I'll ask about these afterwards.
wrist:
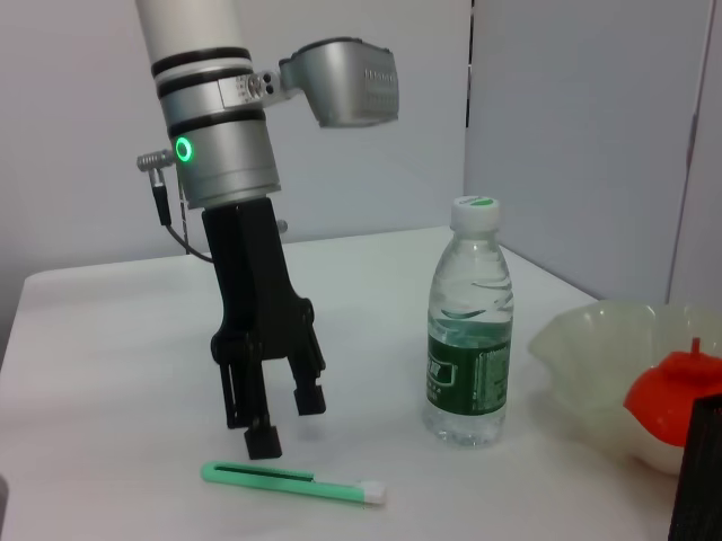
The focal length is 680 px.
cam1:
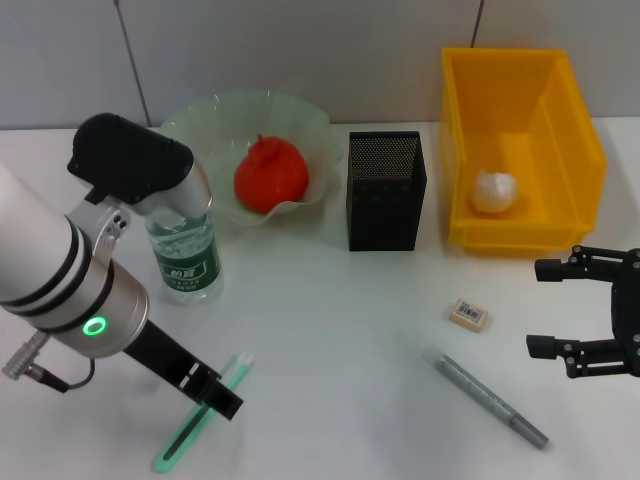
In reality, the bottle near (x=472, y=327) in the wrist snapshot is 0.059 m wide.
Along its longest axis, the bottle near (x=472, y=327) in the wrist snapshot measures 0.181 m.
